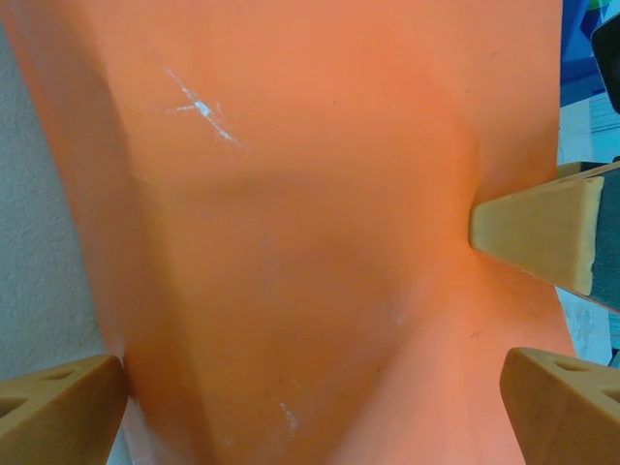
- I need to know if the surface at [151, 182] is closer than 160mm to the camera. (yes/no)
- yes
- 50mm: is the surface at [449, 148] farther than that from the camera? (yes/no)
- yes
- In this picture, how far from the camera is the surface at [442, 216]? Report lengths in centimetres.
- around 12.2cm
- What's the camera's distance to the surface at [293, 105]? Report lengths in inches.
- around 3.7in
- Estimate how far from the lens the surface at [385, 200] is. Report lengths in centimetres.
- around 11.0cm
